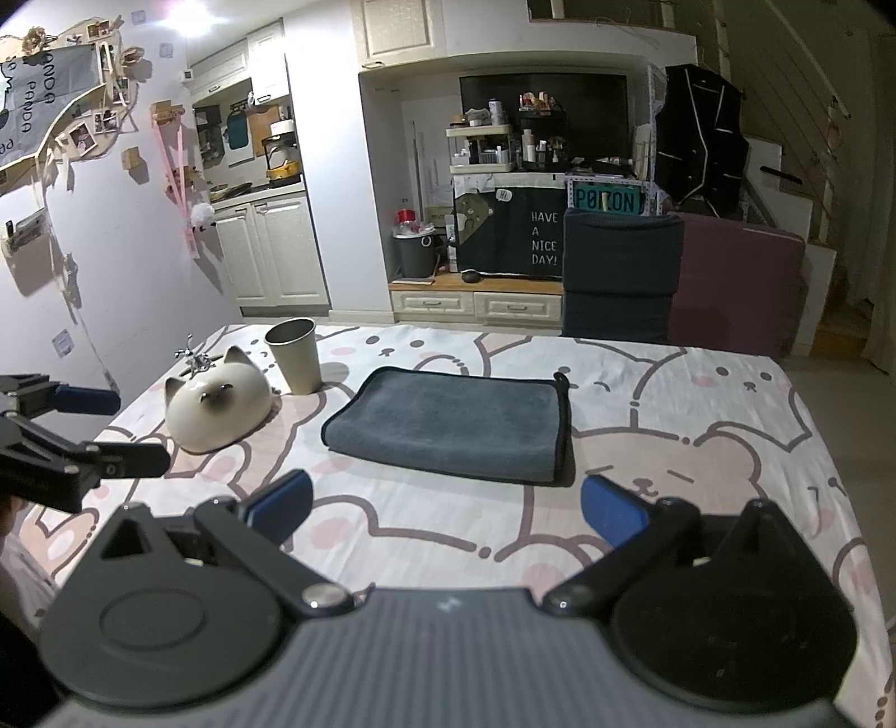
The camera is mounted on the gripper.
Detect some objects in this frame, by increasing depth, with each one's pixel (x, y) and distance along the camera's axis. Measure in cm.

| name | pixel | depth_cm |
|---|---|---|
| white cat figurine | [212, 410] | 52.4 |
| metal cup | [292, 343] | 58.3 |
| dark office chair | [621, 273] | 118.8 |
| black vest | [701, 149] | 143.4 |
| maroon sofa | [740, 287] | 160.6 |
| green license plate | [623, 199] | 180.0 |
| black television | [595, 105] | 185.7 |
| gray trash bin | [417, 253] | 234.3 |

